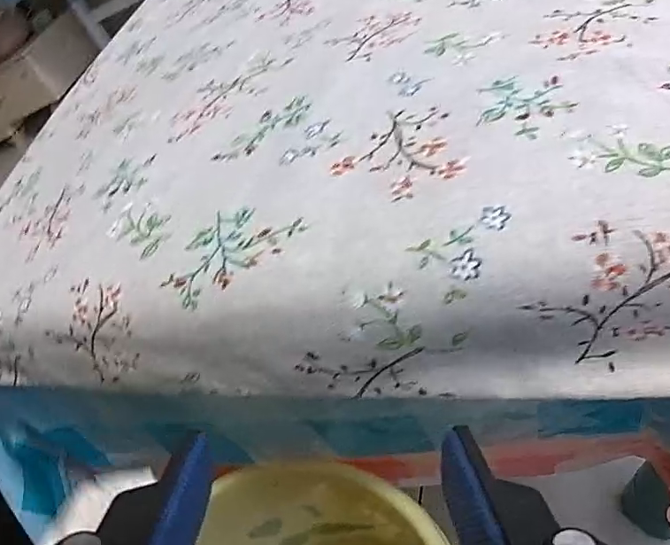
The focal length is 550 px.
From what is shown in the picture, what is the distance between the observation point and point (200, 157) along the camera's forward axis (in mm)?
257

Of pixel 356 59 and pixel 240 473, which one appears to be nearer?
pixel 356 59

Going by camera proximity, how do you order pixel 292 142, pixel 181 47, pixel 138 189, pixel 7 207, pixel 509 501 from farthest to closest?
pixel 181 47 > pixel 7 207 > pixel 138 189 > pixel 292 142 > pixel 509 501

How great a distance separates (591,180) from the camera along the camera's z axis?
157 millimetres

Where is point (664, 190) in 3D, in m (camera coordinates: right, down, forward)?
(0.100, -0.027, 0.143)

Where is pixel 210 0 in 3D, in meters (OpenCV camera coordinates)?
(-0.110, -0.245, 0.437)

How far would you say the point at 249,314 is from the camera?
18.3 cm

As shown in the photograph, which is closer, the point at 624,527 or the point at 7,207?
the point at 7,207

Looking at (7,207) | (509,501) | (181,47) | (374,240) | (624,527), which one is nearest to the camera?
(509,501)

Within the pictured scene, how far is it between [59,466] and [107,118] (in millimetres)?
265

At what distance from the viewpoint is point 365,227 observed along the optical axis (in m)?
0.180

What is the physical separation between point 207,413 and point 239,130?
14.4 cm

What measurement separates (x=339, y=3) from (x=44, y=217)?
0.227 metres

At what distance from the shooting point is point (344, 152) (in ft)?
0.705

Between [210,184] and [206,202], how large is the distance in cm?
1.3

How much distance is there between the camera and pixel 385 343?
17.4 centimetres

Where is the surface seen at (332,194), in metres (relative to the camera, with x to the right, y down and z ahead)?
(-0.001, -0.029, 0.198)

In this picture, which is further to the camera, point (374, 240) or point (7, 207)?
point (7, 207)

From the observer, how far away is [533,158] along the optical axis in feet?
0.568

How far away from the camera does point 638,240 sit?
139 mm

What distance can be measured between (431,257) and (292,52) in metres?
0.192

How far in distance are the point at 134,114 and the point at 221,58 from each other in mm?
68

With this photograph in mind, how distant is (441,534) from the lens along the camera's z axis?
272mm
